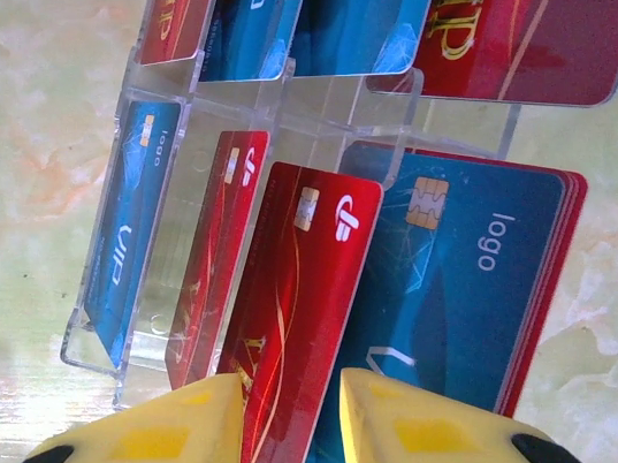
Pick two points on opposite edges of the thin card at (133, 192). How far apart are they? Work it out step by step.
True span ≈ 8.5 cm
Edge pixels: (101, 341), (153, 102)
Span in pixels = √((153 − 101)² + (341 − 102)²) = 245 px
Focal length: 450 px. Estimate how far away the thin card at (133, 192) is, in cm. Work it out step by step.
Depth = focal length × true span ÷ span in pixels = 450 × 8.5 ÷ 245 = 15.6 cm
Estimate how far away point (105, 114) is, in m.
0.178
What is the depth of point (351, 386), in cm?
8.1
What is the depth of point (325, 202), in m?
0.112
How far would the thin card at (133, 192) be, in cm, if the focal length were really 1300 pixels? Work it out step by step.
Depth = focal length × true span ÷ span in pixels = 1300 × 8.5 ÷ 245 = 45.1 cm
